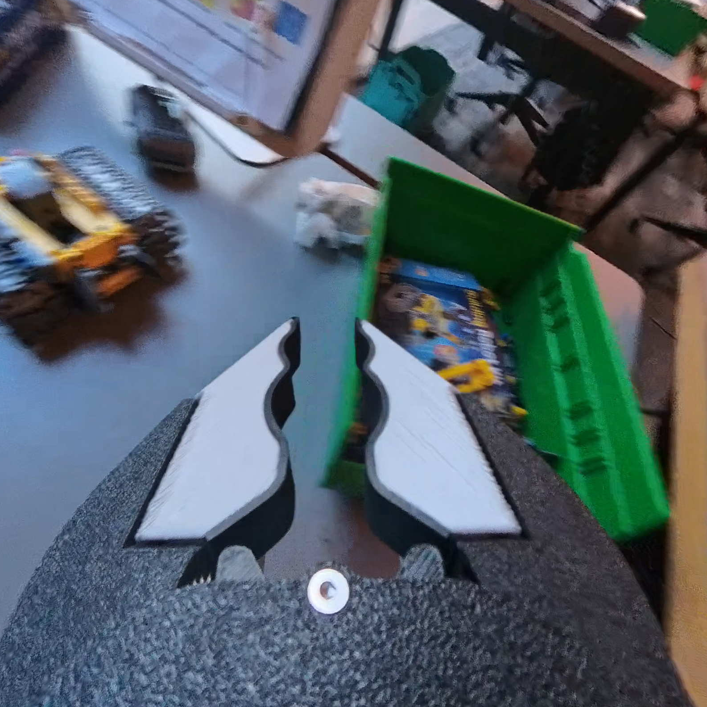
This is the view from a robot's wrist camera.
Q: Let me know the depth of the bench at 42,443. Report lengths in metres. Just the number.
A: 0.23
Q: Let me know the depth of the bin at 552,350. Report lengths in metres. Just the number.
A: 0.36
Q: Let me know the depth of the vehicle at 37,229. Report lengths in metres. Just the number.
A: 0.24
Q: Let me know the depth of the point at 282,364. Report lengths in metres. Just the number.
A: 0.11
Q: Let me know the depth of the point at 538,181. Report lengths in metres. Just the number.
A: 2.14
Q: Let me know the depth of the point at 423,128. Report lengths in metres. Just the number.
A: 2.01
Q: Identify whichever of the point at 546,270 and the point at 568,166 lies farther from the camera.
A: point at 568,166
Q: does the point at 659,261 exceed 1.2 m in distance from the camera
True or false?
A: true
